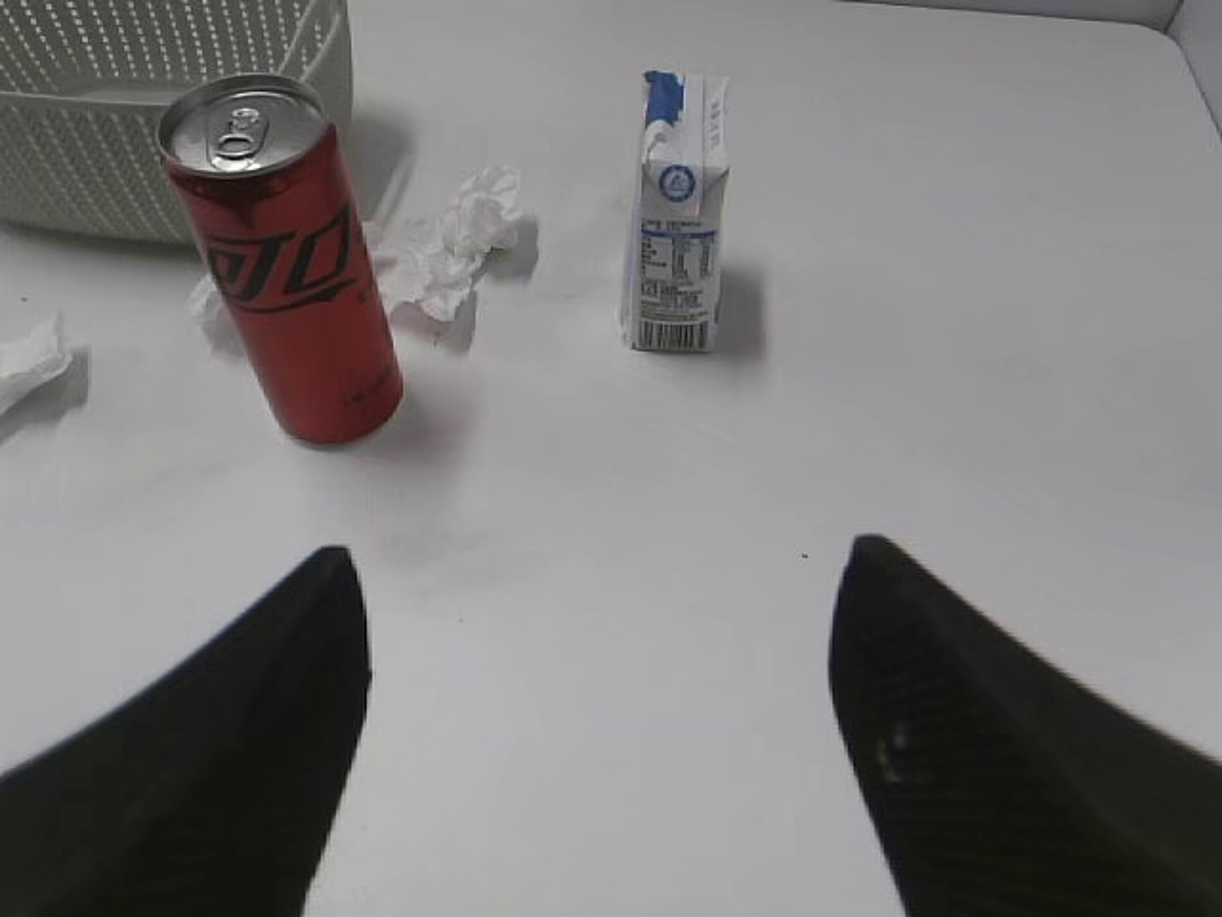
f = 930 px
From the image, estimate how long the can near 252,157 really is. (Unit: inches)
That's around 5.7in.
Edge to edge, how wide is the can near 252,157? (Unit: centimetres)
Around 5.3cm across.
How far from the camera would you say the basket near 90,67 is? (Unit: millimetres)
Maybe 547mm.
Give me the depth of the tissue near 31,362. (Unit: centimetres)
Depth: 40.1cm.
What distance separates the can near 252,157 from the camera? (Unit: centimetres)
Approximately 29.3cm.
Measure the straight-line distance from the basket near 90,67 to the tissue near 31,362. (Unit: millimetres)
Roughly 239mm in a straight line.
